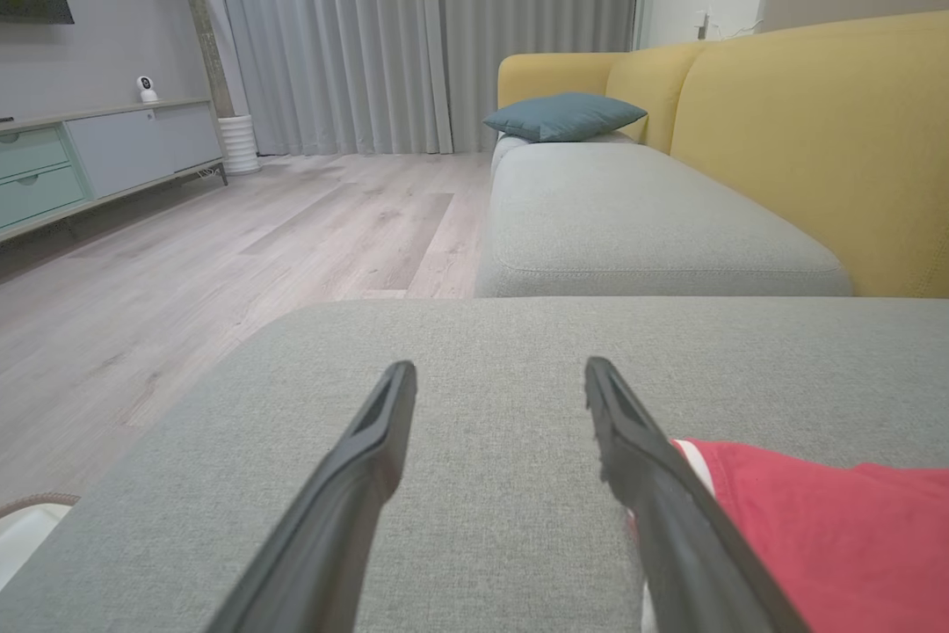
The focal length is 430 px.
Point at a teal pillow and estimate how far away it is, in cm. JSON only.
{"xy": [566, 117], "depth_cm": 155.8}
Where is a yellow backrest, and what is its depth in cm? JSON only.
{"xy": [874, 124], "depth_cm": 62.5}
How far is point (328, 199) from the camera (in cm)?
232.0
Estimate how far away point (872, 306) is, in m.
0.42
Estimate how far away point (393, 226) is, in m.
1.89
